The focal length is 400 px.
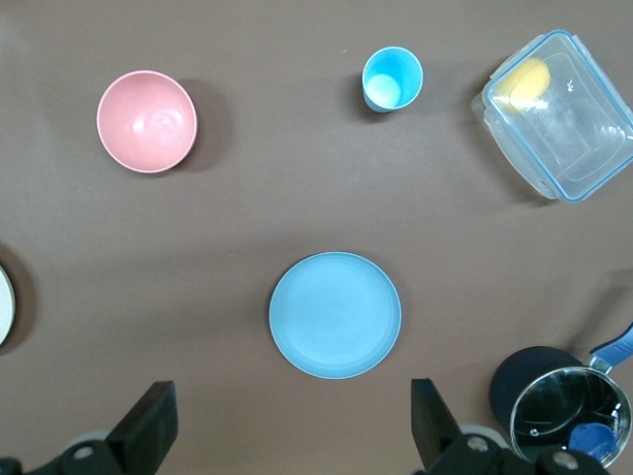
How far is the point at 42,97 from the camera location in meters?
0.59

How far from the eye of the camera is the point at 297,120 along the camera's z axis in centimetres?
58.7

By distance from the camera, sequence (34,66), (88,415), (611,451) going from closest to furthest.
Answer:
1. (611,451)
2. (34,66)
3. (88,415)

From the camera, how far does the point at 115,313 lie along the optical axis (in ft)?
2.06

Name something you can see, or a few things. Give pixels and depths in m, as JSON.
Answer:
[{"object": "blue plate", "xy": [334, 314], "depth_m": 0.620}]

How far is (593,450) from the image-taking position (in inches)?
20.12

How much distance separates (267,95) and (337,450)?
57.2cm

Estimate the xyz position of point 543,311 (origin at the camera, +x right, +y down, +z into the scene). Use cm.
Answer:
(35.6, 11.6, 61.6)

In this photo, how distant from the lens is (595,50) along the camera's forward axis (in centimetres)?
56.6

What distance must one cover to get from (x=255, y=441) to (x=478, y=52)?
0.69 m

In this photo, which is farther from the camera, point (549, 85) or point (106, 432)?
point (106, 432)

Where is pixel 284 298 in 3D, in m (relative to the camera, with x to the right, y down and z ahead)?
(-0.049, 0.094, 0.613)

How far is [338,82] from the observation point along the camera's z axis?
57.9cm

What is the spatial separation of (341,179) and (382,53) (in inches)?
7.05

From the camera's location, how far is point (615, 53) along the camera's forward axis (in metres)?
0.57

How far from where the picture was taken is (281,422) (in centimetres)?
64.6

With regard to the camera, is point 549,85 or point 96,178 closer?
point 549,85

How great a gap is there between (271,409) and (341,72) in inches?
20.95
